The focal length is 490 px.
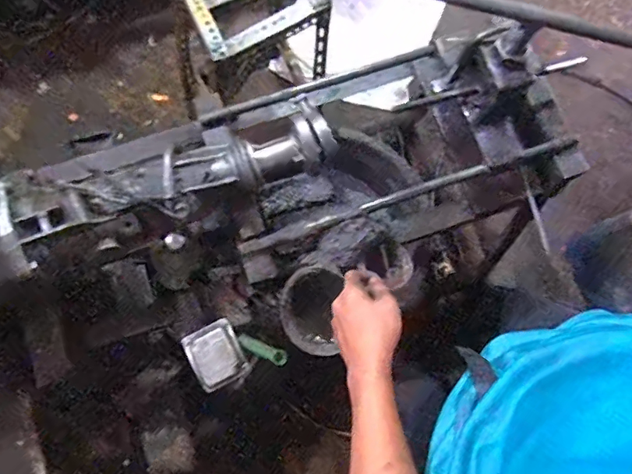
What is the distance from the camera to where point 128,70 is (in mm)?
1549

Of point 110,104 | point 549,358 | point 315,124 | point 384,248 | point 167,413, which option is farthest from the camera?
point 110,104

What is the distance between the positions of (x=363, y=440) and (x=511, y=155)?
0.46 m

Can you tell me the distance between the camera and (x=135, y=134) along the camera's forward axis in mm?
1458

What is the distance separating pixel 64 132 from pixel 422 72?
50.14 inches

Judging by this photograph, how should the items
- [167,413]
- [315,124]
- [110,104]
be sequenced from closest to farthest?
[315,124] → [167,413] → [110,104]

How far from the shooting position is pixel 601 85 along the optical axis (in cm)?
147.5

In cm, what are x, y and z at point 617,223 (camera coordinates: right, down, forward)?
(67.6, -3.1, 109.7)

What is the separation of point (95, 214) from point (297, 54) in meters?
1.00

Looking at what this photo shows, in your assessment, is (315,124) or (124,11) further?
(124,11)

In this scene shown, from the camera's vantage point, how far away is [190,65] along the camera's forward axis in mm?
1432

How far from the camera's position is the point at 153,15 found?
57.64 inches

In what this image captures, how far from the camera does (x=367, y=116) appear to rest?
1455 millimetres

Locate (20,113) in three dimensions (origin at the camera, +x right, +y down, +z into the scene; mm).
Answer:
(-929, -389, 1543)

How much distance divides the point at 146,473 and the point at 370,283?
943mm

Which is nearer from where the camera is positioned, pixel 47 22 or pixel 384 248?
pixel 384 248

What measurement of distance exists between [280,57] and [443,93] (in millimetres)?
849

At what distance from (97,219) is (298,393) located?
2.801 feet

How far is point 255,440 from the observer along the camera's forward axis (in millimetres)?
1286

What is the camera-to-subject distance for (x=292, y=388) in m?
1.31

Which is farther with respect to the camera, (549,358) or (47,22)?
(47,22)

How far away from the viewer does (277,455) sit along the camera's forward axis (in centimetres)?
128.6

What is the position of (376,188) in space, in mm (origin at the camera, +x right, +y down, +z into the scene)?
(159, -129, 1297)
